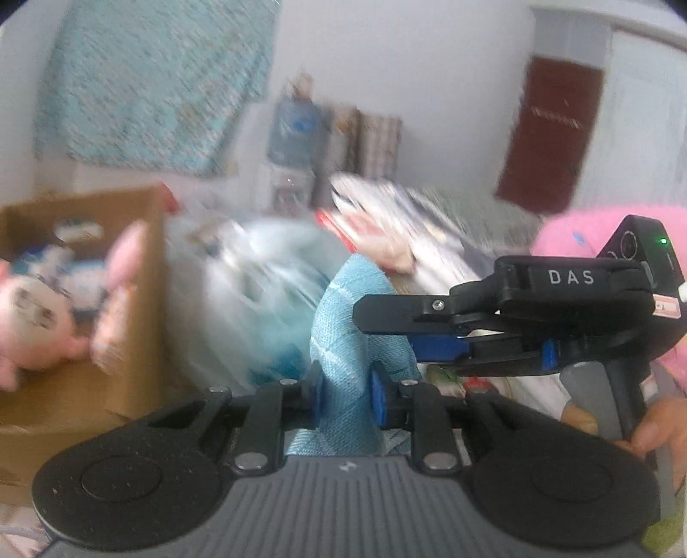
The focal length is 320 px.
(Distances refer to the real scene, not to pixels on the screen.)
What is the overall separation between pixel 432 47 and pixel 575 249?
196.7cm

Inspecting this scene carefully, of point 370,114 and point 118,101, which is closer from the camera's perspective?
point 118,101

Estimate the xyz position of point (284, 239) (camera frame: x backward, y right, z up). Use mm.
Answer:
(-315, -63, 57)

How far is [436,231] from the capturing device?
23.15 inches

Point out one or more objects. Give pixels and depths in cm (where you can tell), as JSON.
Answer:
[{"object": "cardboard box", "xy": [86, 378], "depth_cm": 23.2}, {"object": "blurred pale blue plastic bag", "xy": [257, 292], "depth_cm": 26.2}, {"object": "teal blanket", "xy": [158, 81], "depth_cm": 126.3}, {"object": "light blue knitted cloth", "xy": [338, 332]}]

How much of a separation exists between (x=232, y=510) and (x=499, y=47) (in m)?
2.996

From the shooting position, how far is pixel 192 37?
3.951 ft

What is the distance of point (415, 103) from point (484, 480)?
2343 mm

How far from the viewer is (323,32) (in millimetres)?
1465

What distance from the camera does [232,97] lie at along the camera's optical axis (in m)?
1.518

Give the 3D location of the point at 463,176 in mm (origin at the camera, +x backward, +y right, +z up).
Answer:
(-2372, 921, 962)

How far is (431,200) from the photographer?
0.790 m

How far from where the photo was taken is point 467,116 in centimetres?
209.7

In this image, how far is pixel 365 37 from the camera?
61.17 inches

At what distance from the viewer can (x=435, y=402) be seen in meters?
0.091

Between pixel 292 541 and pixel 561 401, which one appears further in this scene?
pixel 561 401

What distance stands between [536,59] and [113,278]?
3193 mm
